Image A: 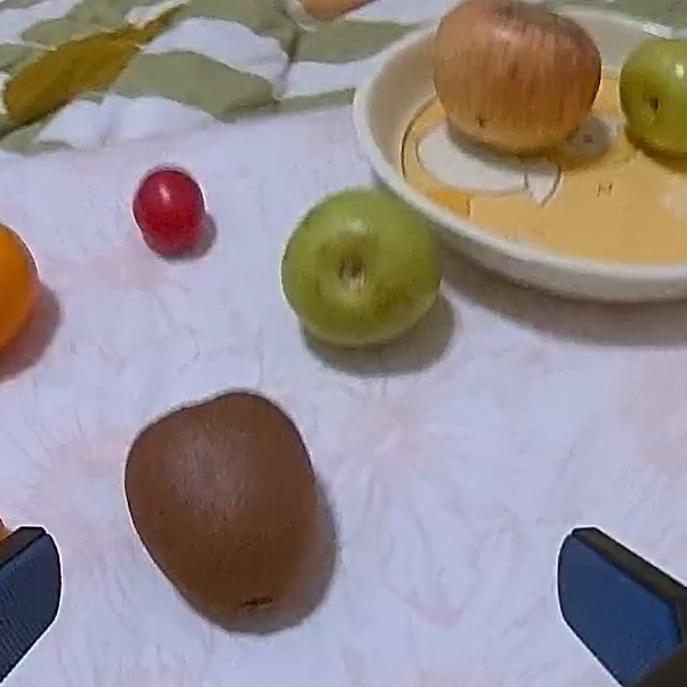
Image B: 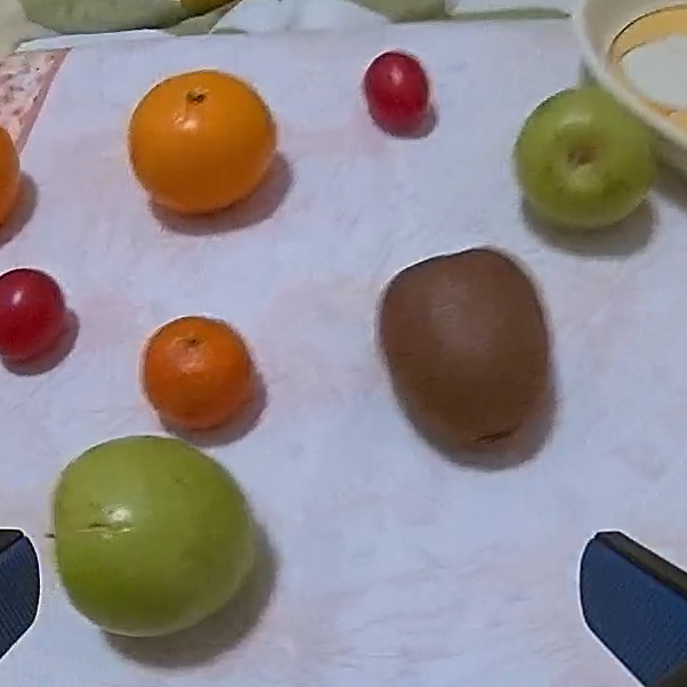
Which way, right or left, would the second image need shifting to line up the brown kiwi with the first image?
left

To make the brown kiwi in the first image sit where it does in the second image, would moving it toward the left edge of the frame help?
no

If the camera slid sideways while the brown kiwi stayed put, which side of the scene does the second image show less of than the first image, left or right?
right

